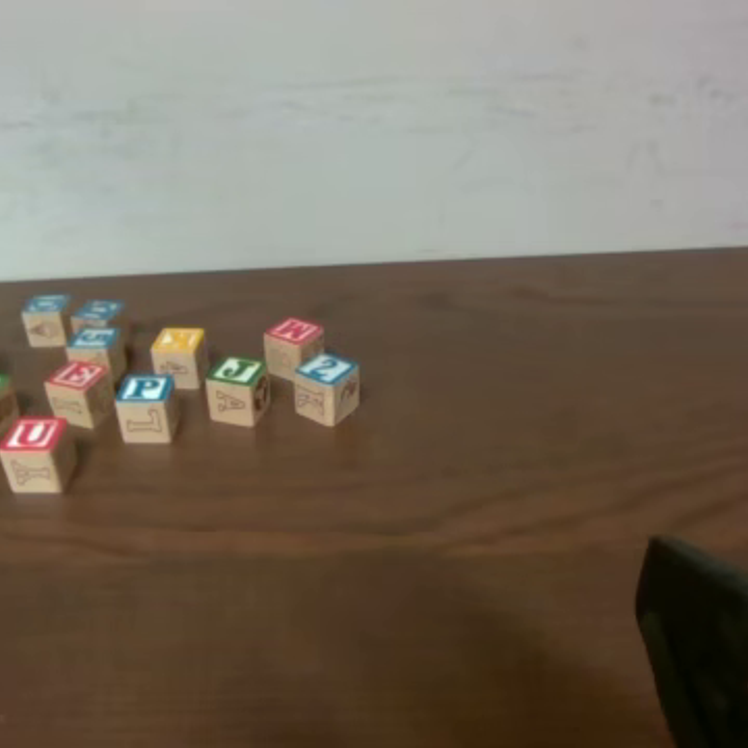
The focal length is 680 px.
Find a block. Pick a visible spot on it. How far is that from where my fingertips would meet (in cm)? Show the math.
Where the fingertips would meet: at (274, 618), depth ~ 9.5 cm
Block: at (36, 449), depth ~ 35.9 cm
Forward = object depth - fingertip depth = 35.9 - 9.5 = 26.4 cm
Right of the fingertips ~ -12.7 cm
Down from the fingertips ~ 0.7 cm
Distance = sqrt(forward**2 + right**2 + down**2) = sqrt(26.4**2 + (-12.7)**2 + 0.7**2) = 29.3 cm
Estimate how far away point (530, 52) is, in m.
0.53
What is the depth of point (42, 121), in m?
0.56
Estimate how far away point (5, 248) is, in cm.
62.4
